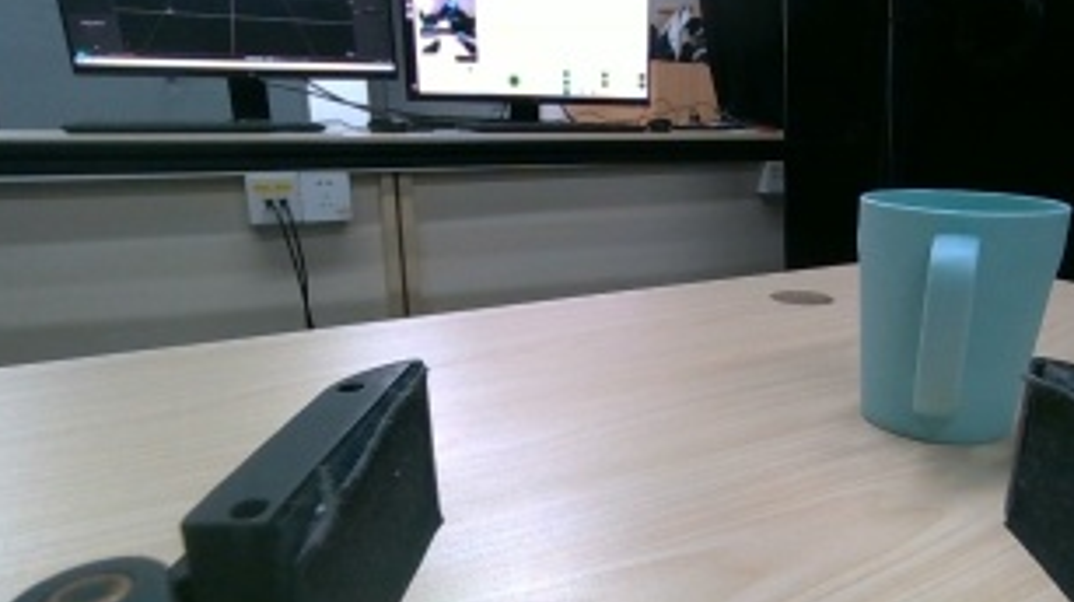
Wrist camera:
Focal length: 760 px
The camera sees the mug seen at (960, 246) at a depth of 28 cm.
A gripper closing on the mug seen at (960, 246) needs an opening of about 7 cm.
